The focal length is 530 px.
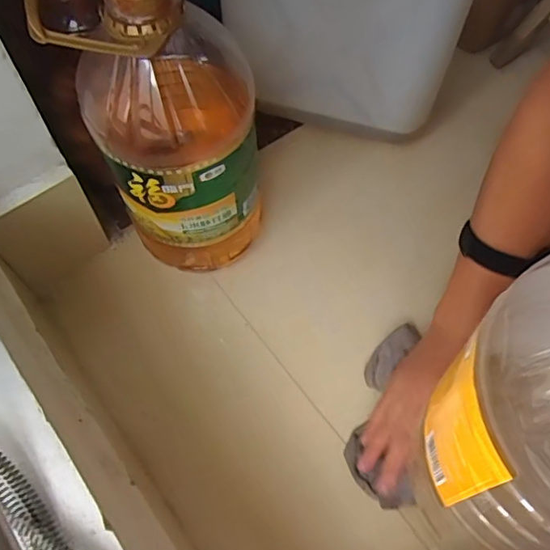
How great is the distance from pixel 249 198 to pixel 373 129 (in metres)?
0.216

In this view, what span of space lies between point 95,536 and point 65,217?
345mm

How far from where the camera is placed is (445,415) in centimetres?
30.2

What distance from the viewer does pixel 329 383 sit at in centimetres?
60.3

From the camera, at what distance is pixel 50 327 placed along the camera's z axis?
583 mm

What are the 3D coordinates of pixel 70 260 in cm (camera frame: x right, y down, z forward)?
(-22.8, -1.6, 60.4)

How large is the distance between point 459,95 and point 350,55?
251 millimetres

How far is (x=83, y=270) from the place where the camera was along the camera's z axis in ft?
2.027

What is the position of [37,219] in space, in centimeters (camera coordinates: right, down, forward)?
(-23.2, -5.3, 53.0)

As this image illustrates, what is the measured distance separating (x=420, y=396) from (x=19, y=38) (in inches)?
18.78

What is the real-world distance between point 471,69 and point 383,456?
56.0cm

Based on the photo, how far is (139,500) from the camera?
1.305ft

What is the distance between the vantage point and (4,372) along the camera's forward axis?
0.346m

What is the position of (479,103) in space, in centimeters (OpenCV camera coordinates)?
(29.1, -24.1, 75.4)

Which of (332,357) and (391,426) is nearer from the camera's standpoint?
(391,426)

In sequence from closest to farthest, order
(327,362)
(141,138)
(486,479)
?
1. (486,479)
2. (141,138)
3. (327,362)

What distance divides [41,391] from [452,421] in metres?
0.319

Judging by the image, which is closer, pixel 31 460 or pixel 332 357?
pixel 31 460

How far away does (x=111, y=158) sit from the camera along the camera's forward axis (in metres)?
0.444

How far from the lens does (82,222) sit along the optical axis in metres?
0.577

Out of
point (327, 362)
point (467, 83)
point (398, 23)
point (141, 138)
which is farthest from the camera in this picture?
point (467, 83)

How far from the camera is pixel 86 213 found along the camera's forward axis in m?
0.572

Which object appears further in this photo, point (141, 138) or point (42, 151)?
point (42, 151)
